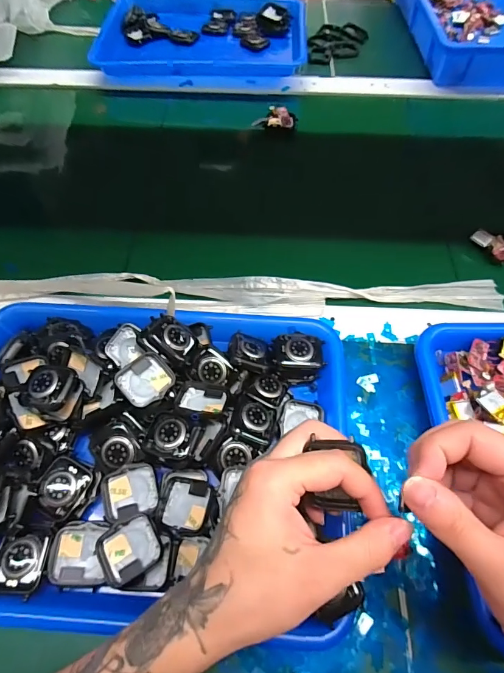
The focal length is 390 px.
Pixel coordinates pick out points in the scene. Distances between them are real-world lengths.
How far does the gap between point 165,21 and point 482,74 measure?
0.526 metres

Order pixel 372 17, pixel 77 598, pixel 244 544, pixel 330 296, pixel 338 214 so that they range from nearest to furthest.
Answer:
pixel 244 544, pixel 77 598, pixel 330 296, pixel 372 17, pixel 338 214

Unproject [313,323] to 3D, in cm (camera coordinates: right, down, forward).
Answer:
(5.8, -1.3, 37.3)

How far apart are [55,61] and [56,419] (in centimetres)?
66.4

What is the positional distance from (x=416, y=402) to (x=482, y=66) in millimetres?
534

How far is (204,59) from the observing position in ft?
2.054

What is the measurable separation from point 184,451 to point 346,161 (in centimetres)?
115.1

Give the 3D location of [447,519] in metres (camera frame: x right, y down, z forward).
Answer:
(0.094, 0.088, 0.193)

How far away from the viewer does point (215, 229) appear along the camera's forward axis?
4.719ft

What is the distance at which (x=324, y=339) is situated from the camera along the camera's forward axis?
368 mm

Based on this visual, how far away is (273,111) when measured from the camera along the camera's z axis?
0.561m

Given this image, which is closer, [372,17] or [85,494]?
[85,494]

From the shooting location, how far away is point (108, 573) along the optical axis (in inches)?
10.92

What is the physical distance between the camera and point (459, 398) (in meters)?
0.343

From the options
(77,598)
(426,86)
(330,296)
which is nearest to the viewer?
(77,598)

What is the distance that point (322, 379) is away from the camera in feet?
1.194

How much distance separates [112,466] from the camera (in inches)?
12.18

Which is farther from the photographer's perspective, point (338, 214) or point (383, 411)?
point (338, 214)

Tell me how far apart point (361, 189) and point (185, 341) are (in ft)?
3.664

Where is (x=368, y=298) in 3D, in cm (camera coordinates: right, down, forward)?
(12.2, -4.0, 41.5)

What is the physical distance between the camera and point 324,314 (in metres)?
0.409

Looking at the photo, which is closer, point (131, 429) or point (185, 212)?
point (131, 429)

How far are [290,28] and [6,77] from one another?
45.9 centimetres
